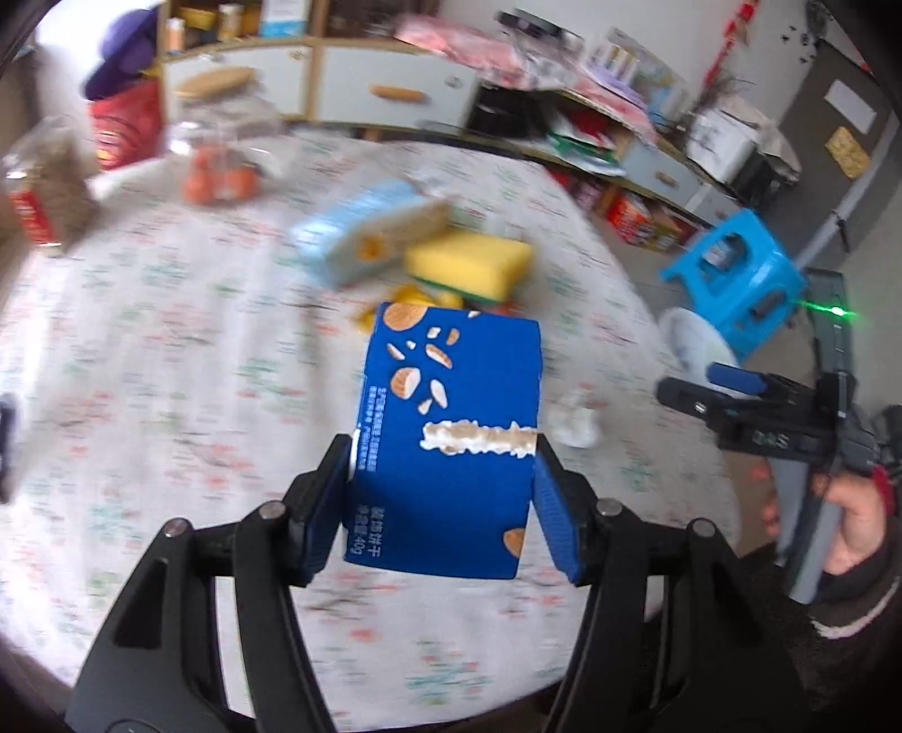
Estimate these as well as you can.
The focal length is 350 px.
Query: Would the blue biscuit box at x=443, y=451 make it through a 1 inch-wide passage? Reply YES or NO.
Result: NO
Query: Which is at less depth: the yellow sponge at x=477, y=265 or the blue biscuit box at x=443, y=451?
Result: the blue biscuit box
